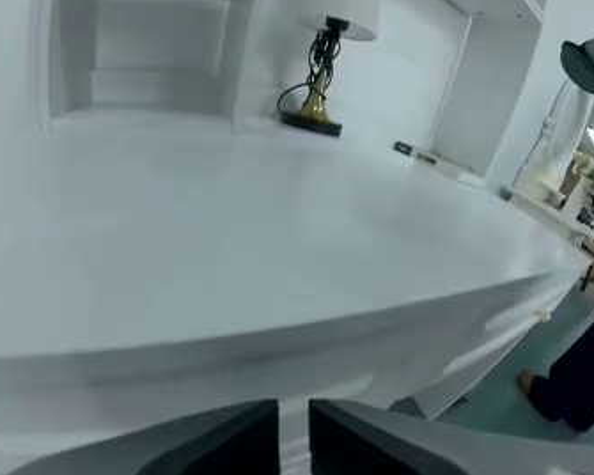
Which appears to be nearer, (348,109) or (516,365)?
(348,109)

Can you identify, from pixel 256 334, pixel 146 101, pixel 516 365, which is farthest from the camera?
pixel 516 365

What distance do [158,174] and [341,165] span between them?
227mm

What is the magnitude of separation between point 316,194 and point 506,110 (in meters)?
0.756

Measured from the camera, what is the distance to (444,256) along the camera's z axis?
17.5cm

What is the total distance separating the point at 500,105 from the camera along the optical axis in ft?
2.035

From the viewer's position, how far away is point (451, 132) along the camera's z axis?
0.771 m

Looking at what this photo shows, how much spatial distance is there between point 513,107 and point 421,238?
73.1 cm

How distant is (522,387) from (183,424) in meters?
1.551

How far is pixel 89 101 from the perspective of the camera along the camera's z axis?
0.416m

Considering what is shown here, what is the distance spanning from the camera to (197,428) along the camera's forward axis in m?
0.064

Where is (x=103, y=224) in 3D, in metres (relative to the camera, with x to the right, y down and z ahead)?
(-0.094, -0.009, 0.115)

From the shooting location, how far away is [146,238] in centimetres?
11.4

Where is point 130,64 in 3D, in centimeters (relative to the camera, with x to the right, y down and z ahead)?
(-32.8, -35.6, 44.4)

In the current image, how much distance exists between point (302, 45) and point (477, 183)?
1.870ft

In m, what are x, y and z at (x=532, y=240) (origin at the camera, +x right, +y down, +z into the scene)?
(0.352, -0.005, 0.328)

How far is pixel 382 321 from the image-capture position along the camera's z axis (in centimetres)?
11.4

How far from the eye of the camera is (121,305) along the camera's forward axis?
7.8 cm

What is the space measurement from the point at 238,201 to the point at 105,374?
0.126 meters

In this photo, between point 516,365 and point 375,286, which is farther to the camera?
point 516,365

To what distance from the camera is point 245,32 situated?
325mm

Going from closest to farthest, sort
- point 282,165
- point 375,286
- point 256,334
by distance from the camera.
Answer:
1. point 256,334
2. point 375,286
3. point 282,165
